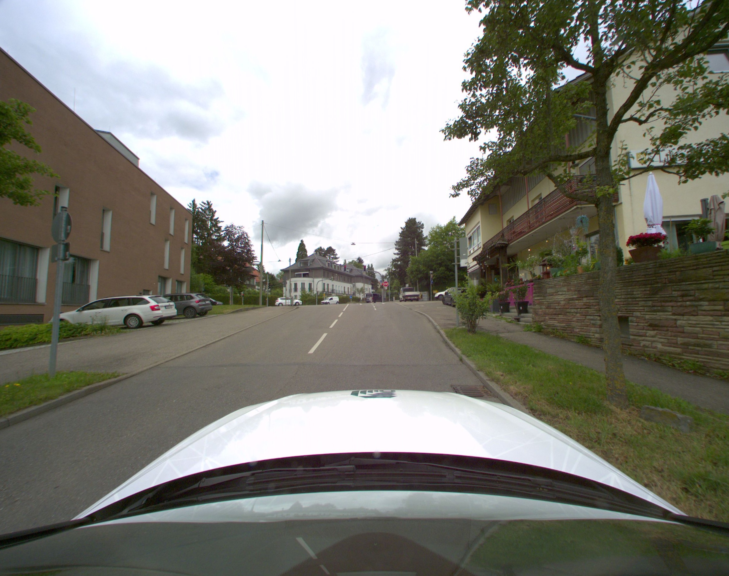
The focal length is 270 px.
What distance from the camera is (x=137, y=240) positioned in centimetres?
1958

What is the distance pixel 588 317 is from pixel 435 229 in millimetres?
33333

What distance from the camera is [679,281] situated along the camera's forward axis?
507 centimetres

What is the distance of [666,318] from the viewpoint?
5.28m

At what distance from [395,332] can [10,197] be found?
30.2 ft

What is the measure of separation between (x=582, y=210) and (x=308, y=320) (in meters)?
12.9

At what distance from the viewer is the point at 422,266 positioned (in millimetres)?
38576

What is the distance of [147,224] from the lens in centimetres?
2081

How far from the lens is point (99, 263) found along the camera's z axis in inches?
626

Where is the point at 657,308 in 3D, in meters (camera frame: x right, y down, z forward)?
(5.72, 0.42, 5.41)

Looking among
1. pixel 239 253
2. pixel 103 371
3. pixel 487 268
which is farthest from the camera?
pixel 239 253

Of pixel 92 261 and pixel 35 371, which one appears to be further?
pixel 92 261

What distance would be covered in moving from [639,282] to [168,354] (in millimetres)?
11195

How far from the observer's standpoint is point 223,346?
8146 mm

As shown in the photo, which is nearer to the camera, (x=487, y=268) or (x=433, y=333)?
(x=433, y=333)

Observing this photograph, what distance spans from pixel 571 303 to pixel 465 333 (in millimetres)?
3046

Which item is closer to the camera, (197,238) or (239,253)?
(239,253)

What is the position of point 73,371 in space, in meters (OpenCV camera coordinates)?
(-5.99, 1.70, 5.53)

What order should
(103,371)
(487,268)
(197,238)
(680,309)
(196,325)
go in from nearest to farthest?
1. (680,309)
2. (103,371)
3. (196,325)
4. (487,268)
5. (197,238)

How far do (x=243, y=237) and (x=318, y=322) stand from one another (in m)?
16.2

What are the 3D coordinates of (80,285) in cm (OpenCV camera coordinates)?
(-1642, -8, 1552)

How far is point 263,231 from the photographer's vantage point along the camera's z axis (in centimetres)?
3263

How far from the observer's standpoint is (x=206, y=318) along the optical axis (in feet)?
53.9
